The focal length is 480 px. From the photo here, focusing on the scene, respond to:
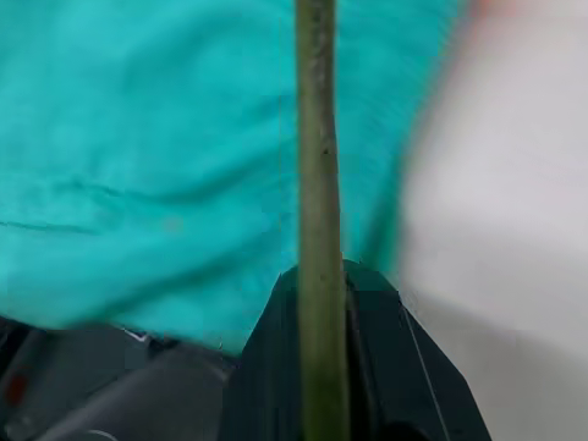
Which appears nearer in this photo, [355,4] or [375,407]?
[375,407]

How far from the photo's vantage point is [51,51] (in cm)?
17.8

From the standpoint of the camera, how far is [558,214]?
0.13 metres

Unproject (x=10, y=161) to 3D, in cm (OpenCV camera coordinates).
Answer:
(-10.5, -2.2, 17.4)

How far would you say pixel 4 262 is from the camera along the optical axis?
0.535 feet

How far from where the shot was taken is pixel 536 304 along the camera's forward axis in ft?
0.43

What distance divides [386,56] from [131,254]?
0.329 feet

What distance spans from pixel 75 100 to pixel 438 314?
0.14 metres

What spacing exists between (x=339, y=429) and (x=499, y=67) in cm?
12.2

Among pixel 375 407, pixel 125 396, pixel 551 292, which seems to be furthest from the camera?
pixel 125 396

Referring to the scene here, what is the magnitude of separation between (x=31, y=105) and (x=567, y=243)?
0.18 metres

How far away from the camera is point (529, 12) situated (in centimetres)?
14.8

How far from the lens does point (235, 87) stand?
0.515 ft

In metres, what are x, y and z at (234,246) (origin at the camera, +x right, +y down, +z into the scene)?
(-0.018, 0.008, 0.146)

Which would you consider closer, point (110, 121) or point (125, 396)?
point (110, 121)

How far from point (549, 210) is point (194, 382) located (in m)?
0.30

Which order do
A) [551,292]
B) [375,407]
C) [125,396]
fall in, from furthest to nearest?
[125,396], [551,292], [375,407]

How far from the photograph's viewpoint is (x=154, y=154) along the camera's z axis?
0.16 meters

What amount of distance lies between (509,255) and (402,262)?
1.13 inches

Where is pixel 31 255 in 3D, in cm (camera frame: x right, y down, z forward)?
(-9.0, 1.2, 16.1)

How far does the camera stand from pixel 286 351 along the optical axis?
2.61 inches

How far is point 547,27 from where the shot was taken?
14.6 centimetres

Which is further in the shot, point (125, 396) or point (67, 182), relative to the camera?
point (125, 396)
